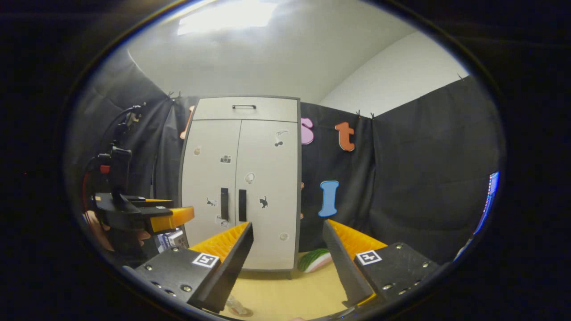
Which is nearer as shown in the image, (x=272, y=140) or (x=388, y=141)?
(x=272, y=140)

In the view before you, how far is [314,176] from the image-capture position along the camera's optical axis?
1.06m

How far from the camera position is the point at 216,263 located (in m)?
0.07

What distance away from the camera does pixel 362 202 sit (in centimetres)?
113.9

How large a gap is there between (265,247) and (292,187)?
34.9cm

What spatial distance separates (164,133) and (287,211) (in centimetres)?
99.6

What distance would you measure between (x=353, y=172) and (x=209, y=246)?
4.105ft

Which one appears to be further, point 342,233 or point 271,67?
point 271,67

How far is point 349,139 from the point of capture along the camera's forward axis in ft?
3.92

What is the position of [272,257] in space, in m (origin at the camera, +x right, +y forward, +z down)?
(-0.065, 0.545, 0.509)

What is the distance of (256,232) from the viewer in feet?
1.81

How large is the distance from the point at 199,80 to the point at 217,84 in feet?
1.17

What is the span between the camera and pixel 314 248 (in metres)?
1.00

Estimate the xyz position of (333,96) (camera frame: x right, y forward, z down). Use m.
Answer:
(0.872, 2.307, -1.438)

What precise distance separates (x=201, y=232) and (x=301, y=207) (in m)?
0.72

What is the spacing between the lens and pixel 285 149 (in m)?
0.63

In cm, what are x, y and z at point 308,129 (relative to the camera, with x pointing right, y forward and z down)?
(17.2, 109.7, -30.5)

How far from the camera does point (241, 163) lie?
22.78 inches

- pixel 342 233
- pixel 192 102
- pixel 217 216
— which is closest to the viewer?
pixel 342 233

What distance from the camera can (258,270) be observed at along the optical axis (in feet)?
1.73

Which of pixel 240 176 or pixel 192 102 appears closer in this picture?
pixel 240 176

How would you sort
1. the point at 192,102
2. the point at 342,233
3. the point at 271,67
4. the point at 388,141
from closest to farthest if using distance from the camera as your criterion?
the point at 342,233 < the point at 192,102 < the point at 388,141 < the point at 271,67

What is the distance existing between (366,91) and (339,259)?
6.921ft
